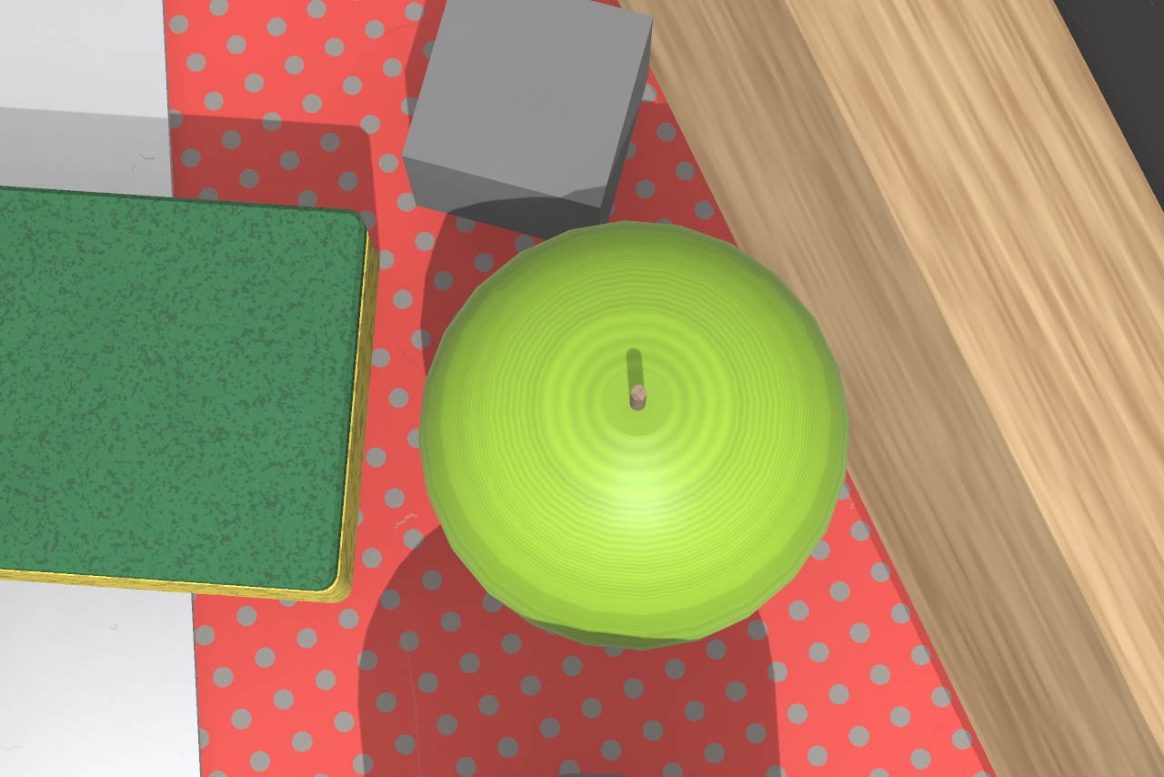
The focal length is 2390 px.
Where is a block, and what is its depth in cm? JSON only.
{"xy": [528, 112], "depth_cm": 42.4}
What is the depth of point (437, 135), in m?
0.423
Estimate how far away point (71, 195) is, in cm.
42.3
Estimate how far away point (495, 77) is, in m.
0.425
